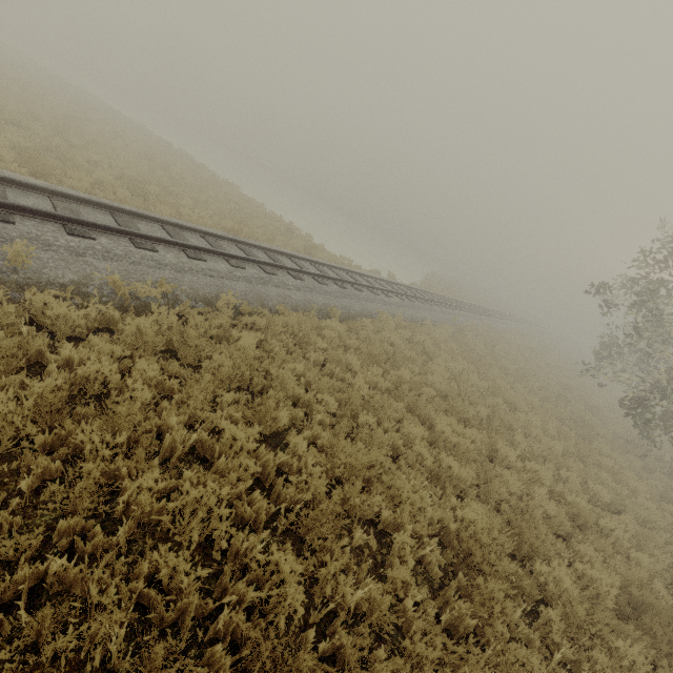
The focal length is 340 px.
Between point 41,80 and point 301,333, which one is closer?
point 301,333

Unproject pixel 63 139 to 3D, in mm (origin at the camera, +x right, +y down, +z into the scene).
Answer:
(-10910, -7883, 13453)

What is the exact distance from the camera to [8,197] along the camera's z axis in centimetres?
679

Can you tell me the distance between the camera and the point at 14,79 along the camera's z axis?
18562 millimetres

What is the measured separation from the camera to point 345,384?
801 cm

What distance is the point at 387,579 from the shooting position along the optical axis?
4.11 m

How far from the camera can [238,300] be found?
8.33 meters

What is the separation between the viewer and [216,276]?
870cm

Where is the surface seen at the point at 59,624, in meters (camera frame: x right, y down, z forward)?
(-2.20, 2.28, 2.67)

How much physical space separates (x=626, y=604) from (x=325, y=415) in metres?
6.04

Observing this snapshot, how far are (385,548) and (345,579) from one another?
1217mm

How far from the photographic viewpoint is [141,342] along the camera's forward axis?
18.1 feet

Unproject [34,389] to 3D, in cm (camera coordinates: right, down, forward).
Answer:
(-349, 61, 388)

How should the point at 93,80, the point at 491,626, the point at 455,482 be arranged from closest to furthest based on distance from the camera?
the point at 491,626 → the point at 455,482 → the point at 93,80

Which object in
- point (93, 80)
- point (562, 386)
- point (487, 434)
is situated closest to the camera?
point (487, 434)

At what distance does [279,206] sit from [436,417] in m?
33.7

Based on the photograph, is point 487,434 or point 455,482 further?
point 487,434

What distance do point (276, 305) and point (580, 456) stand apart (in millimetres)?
10680

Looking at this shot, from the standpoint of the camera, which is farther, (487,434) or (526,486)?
(487,434)

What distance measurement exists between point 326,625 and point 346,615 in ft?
0.77

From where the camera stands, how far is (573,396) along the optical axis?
18406 millimetres
